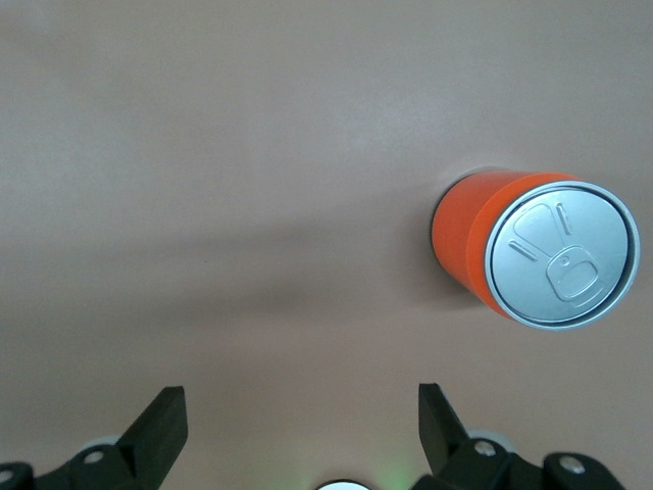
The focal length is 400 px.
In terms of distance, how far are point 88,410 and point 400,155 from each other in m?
0.678

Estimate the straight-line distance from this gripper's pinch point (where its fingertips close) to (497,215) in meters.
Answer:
0.341

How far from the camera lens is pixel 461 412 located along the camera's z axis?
26.27 inches

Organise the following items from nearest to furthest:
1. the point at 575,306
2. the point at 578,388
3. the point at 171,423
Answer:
1. the point at 171,423
2. the point at 575,306
3. the point at 578,388

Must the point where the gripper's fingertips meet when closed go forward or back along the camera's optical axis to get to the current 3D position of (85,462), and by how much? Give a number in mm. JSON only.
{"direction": "back", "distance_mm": 55}

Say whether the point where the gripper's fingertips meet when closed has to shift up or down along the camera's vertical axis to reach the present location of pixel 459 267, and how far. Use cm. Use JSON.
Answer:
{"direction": "up", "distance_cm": 3.2}

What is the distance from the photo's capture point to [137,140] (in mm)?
585

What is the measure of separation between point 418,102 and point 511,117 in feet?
0.452

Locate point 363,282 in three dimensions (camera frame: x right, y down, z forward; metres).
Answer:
(0.055, 0.056, 0.624)

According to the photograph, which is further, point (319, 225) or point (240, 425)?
point (240, 425)

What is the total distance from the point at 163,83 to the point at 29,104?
0.205m

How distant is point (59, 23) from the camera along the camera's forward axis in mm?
555

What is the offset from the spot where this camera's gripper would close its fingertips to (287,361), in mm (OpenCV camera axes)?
(-58, 131, 489)

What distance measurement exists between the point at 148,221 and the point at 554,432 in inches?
29.86

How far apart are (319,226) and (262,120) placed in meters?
0.176

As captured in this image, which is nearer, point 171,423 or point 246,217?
point 171,423

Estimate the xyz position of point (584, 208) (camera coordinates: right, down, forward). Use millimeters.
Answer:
(273, -41, 419)

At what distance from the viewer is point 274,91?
1.867ft

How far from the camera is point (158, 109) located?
57.6 cm

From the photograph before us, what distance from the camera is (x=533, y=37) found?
0.550 m

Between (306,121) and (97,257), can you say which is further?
(97,257)

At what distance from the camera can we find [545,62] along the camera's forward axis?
0.556 m

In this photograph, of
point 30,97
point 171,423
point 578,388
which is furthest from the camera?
point 578,388

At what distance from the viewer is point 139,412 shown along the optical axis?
0.677 m

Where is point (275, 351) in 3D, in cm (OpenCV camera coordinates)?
(-8.7, 17.3, 65.0)

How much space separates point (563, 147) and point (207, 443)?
75.2 cm

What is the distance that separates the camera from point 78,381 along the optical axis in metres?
0.667
